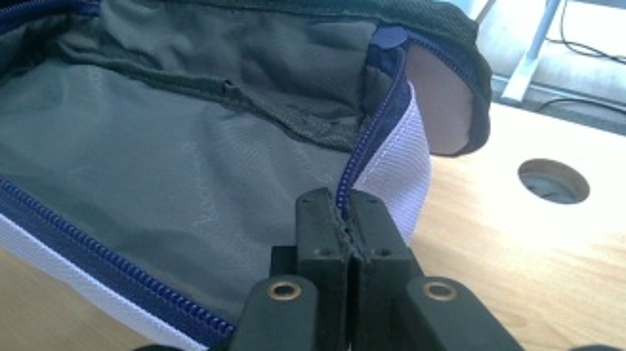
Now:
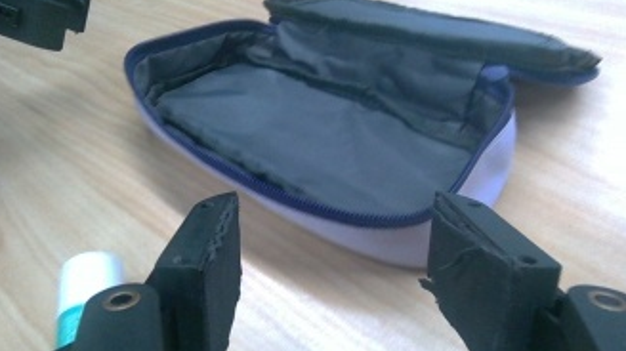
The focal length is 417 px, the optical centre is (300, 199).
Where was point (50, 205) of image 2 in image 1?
out of view
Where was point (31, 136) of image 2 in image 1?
out of view
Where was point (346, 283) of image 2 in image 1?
out of view
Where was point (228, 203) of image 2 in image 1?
on the gripper
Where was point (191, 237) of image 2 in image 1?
on the gripper
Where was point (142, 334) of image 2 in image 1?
on the gripper
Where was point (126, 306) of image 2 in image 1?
on the gripper
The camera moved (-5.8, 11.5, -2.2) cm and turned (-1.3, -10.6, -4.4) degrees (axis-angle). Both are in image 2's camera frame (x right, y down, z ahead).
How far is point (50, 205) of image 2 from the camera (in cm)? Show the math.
In image 1: out of view, so can't triangulate
Estimated depth ≈ 23.5 cm
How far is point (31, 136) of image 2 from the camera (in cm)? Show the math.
In image 1: out of view, so can't triangulate
Estimated depth ≈ 28.4 cm
